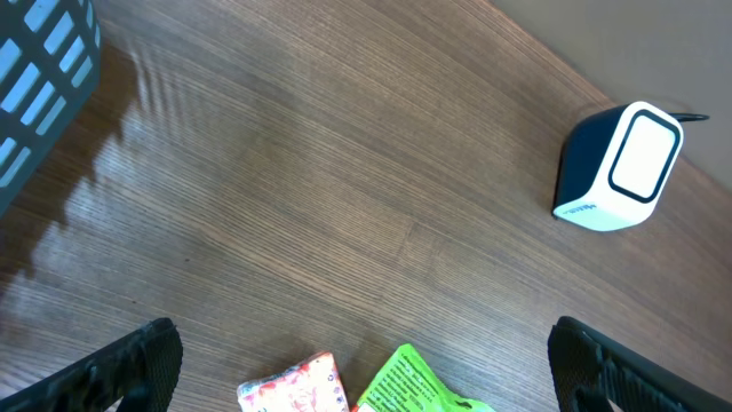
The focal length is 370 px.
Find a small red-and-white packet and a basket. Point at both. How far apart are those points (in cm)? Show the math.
Small red-and-white packet: at (295, 388), depth ≈ 26.7 cm
Basket: at (41, 79), depth ≈ 22.1 cm
Offset in the image plane ≈ 25.3 cm
Depth offset = 26.7 − 22.1 = 4.6 cm
Straight-line distance = √(offset in the image plane² + depth offset²) = √(25.3² + 4.6²) = 25.7 cm
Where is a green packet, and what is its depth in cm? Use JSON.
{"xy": [413, 383], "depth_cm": 31.2}
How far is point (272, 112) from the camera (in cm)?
32.7
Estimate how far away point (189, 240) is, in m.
0.29
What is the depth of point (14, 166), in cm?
23.5
